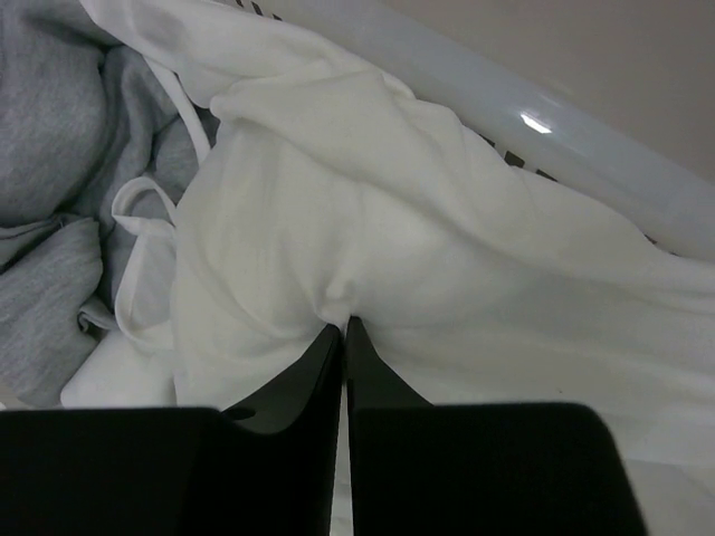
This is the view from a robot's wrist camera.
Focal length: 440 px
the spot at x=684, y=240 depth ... 136 mm
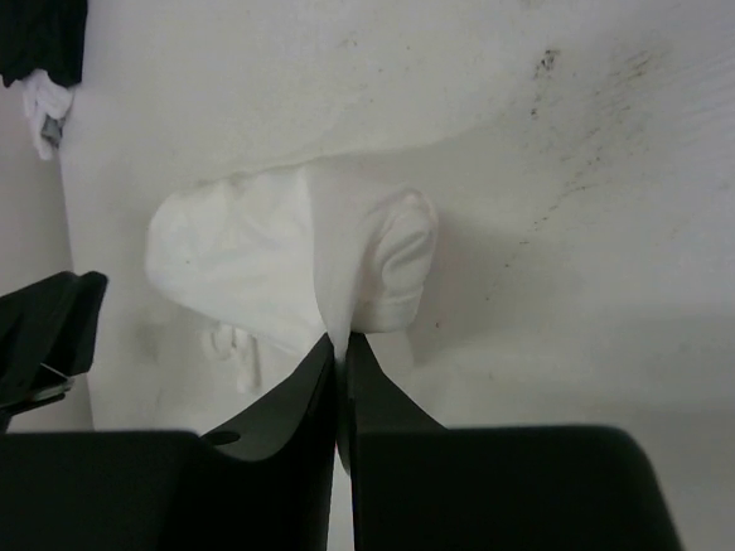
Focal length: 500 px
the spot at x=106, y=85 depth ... 536 mm
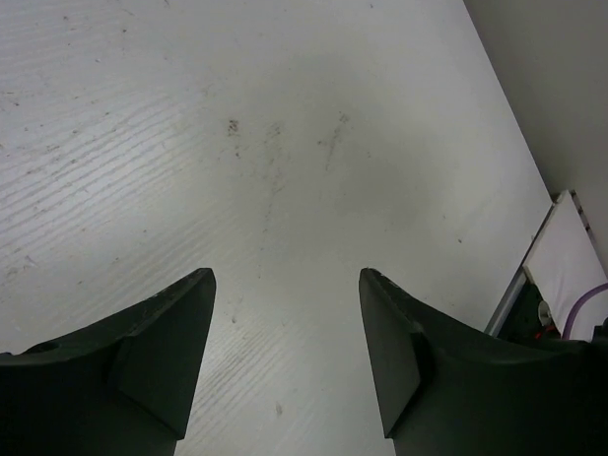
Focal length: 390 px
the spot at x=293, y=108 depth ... 268 mm
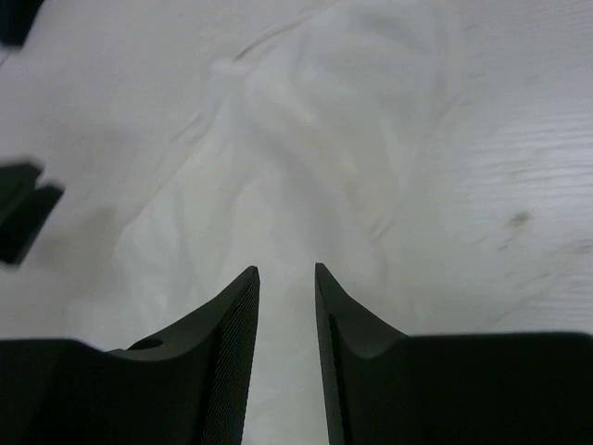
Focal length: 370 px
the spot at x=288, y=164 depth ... 282 mm
